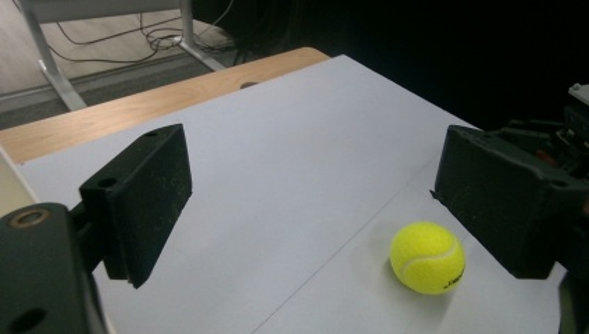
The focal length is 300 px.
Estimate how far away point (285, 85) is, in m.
0.541
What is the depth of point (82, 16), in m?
1.428
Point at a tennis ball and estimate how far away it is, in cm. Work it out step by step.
Location: (428, 260)
Edge pixels: (391, 258), (464, 258)
Apparent span = 464 - 391 = 73 px
Actual span ~ 6.4 cm
Depth = focal length * actual span / apparent span = 300 * 6.4 / 73 = 26.3 cm
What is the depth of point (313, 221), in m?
0.338
